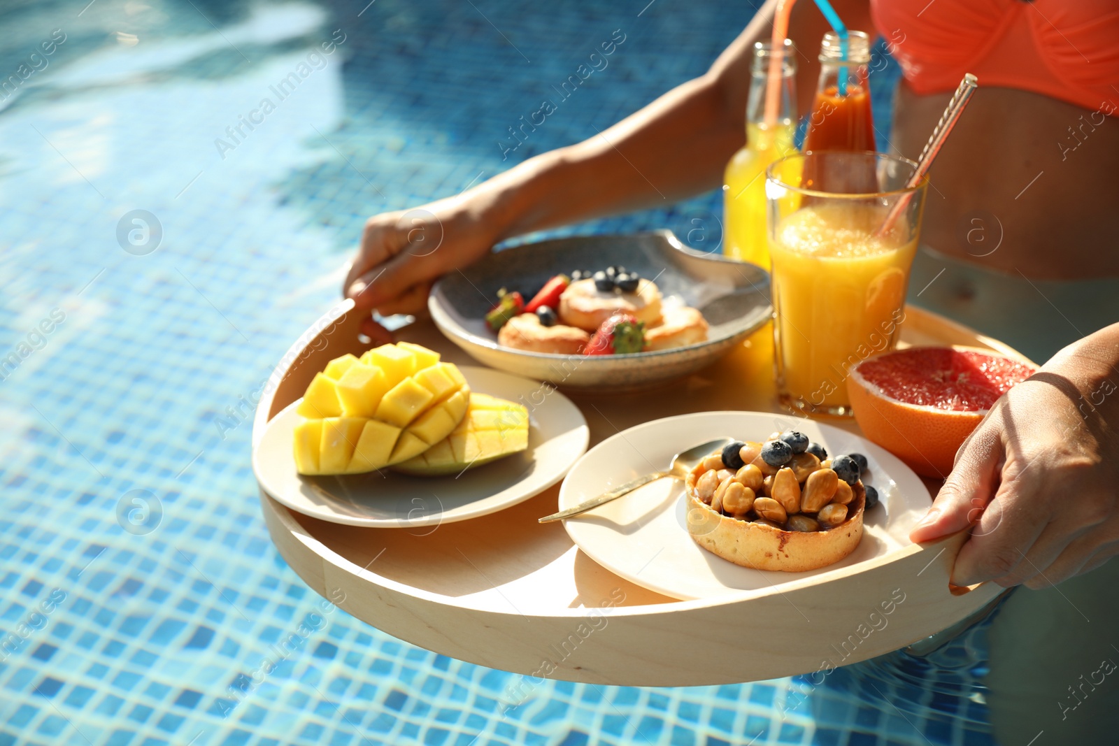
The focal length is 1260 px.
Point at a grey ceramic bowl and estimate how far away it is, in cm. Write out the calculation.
Position in the image: (636, 251)
Endpoints: (431, 311), (766, 301)
Apparent size = sqrt((766 - 431)^2 + (311 - 301)^2) = 335 px
Physical size: about 23.1 cm
Depth = focal length * physical size / apparent size = 1260 * 23.1 / 335 = 86.9 cm
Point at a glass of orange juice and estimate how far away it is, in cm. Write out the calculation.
Position in the image: (837, 268)
Endpoints: (815, 413), (855, 153)
Apparent size = sqrt((855 - 815)^2 + (413 - 153)^2) = 263 px
Physical size: about 15.8 cm
Depth = focal length * physical size / apparent size = 1260 * 15.8 / 263 = 75.7 cm
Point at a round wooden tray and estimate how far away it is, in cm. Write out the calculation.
Position in the image: (589, 603)
Endpoints: (270, 525), (997, 592)
Apparent size = sqrt((997 - 270)^2 + (592 - 525)^2) = 730 px
Physical size: about 35.4 cm
Depth = focal length * physical size / apparent size = 1260 * 35.4 / 730 = 61.1 cm
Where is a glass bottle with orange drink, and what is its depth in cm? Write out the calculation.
Position in the image: (759, 158)
Endpoints: (738, 259), (786, 39)
Apparent size = sqrt((786 - 738)^2 + (259 - 39)^2) = 225 px
Physical size: about 16.0 cm
Depth = focal length * physical size / apparent size = 1260 * 16.0 / 225 = 89.6 cm
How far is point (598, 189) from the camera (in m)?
0.964
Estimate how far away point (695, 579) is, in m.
0.614
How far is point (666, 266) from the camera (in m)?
0.908
